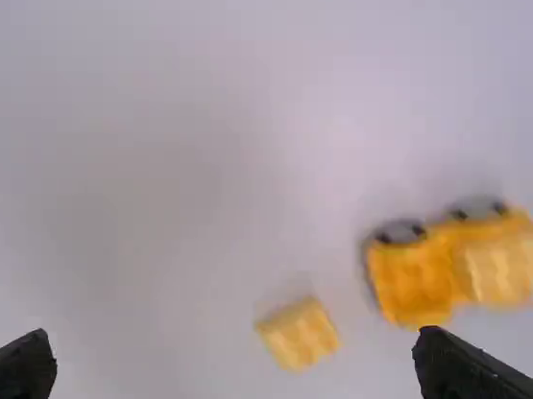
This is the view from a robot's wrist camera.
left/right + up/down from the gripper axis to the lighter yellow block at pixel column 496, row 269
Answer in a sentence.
Aligning the claw with the lighter yellow block at pixel column 496, row 269 in gripper coordinates takes 146 mm to the right and 47 mm down.

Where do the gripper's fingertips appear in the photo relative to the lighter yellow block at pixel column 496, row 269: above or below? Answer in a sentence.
The gripper's fingertips appear below the lighter yellow block at pixel column 496, row 269 in the photo.

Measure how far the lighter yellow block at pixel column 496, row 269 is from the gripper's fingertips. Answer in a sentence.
The lighter yellow block at pixel column 496, row 269 lies roughly 184 mm from the fingertips.

